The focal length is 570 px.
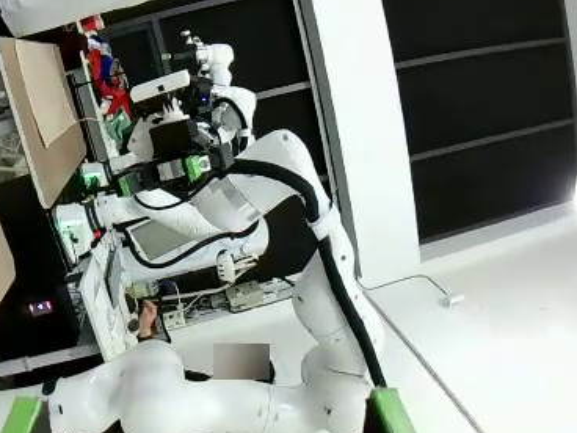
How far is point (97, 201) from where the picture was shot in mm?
1916

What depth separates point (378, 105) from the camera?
503.0 centimetres

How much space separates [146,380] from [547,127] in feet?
18.854

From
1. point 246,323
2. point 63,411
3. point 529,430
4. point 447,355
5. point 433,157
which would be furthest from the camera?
point 433,157

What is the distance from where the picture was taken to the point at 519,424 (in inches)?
125.63

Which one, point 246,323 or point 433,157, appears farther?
point 433,157

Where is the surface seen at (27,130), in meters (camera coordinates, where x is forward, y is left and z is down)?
(1.712, 0.848, -0.292)

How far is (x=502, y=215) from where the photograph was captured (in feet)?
18.834

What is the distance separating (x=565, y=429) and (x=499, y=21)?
3.811 m

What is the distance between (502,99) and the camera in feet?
17.550

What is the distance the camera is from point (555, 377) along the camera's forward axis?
3.499 metres

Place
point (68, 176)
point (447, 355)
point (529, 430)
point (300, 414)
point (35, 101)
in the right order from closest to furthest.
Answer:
point (300, 414) → point (35, 101) → point (68, 176) → point (529, 430) → point (447, 355)

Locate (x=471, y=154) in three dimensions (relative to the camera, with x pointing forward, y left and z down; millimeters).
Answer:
(5457, -1828, -623)

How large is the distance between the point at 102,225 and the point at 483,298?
3.635m

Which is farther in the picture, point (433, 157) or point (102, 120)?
point (433, 157)

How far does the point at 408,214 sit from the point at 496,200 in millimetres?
1079

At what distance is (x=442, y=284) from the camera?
503.2 centimetres

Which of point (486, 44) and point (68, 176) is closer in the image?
point (68, 176)

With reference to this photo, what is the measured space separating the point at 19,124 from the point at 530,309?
4.041 m

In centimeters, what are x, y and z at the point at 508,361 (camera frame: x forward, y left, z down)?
(379.7, -160.9, 100.9)

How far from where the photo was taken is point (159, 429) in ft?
2.597

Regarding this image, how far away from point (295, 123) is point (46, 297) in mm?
3108

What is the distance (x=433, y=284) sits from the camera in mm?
5097
